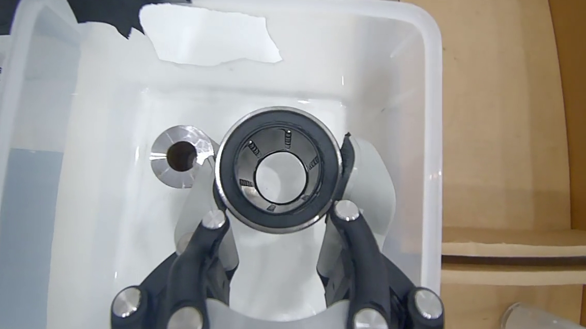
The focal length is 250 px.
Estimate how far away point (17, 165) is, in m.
0.102
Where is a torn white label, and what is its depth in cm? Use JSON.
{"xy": [186, 34], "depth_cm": 13.7}
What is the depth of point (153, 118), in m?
0.199
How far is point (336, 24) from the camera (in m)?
0.121
